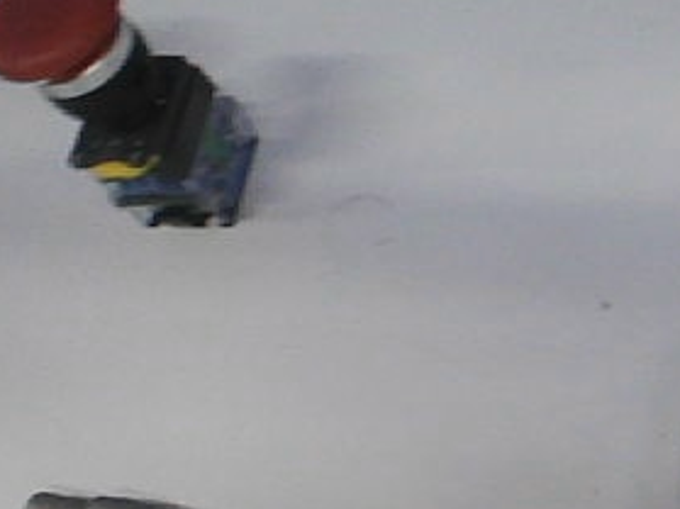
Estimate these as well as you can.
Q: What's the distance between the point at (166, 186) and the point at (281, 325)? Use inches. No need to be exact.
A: It comes to 2 in.
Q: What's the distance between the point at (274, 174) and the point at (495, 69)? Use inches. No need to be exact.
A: It comes to 3 in.
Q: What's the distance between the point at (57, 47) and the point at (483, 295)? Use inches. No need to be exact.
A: It comes to 5 in.
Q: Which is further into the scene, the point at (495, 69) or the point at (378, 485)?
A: Farther: the point at (495, 69)
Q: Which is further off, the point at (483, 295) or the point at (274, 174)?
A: The point at (274, 174) is farther.
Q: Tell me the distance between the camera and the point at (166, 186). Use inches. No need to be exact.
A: The point at (166, 186) sits about 13 in away.
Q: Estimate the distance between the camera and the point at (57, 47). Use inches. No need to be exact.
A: About 12 in.
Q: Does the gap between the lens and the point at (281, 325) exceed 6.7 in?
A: yes
